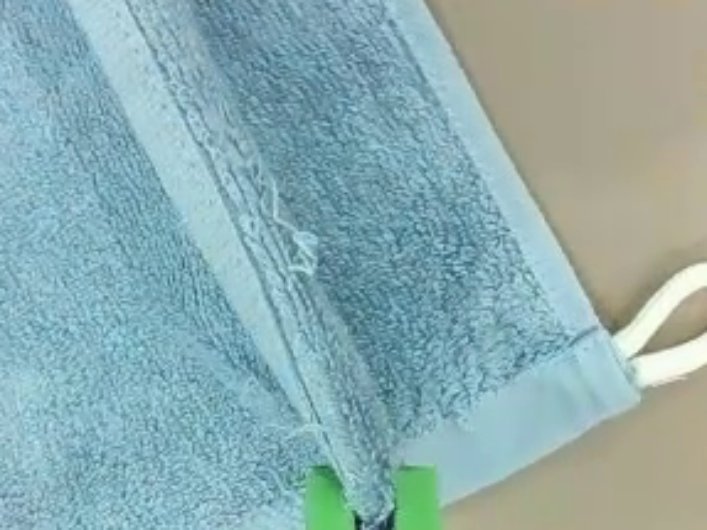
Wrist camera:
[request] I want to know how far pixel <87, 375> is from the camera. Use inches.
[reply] Looks like 7.8 inches.
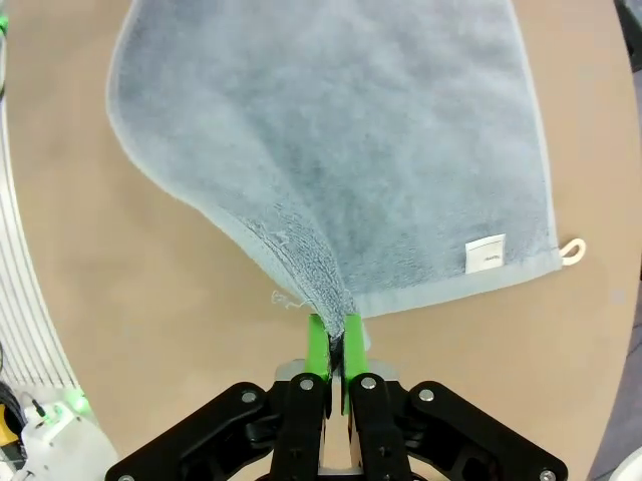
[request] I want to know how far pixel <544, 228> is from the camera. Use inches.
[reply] Looks like 10.3 inches.
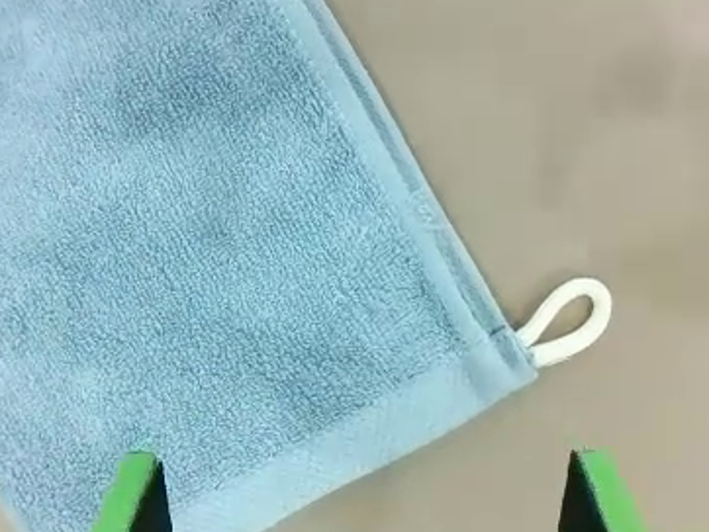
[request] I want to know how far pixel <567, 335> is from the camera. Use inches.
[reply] Looks like 8.4 inches.
